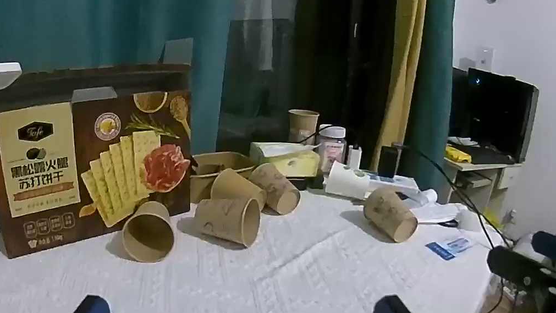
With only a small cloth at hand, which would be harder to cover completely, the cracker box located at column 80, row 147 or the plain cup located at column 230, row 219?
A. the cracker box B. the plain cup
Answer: A
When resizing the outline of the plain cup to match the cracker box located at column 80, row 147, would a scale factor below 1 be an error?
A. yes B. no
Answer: A
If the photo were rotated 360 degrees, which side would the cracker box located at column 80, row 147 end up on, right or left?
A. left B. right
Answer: A
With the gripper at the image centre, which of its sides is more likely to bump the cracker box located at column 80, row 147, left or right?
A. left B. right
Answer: A
